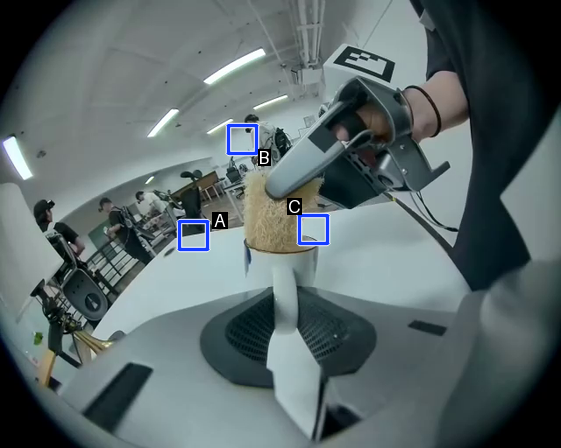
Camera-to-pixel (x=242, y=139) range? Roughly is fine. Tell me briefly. Looks like 4.9 m.
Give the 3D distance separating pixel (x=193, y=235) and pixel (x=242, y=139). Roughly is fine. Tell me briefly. ~5.8 m
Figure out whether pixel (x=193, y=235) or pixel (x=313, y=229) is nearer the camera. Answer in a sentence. Pixel (x=313, y=229) is in front.
